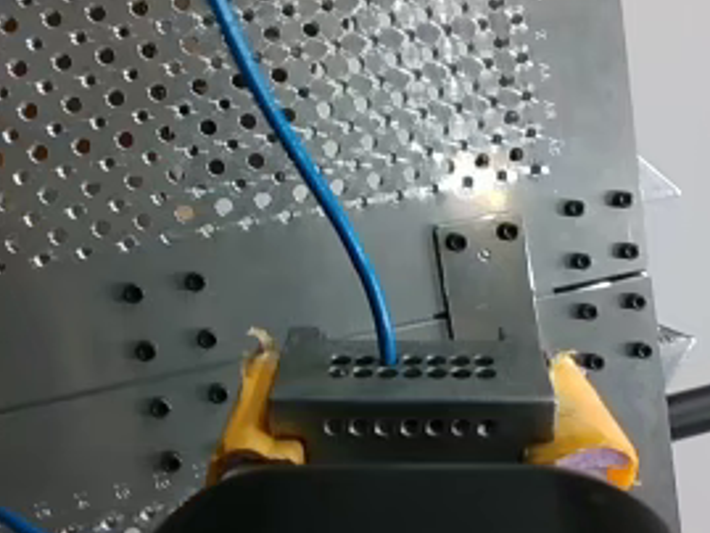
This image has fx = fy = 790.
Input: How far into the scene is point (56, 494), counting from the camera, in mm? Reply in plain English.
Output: The depth is 413 mm.
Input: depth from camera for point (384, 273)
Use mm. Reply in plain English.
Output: About 428 mm.
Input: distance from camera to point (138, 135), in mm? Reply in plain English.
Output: Somewhere near 398 mm.
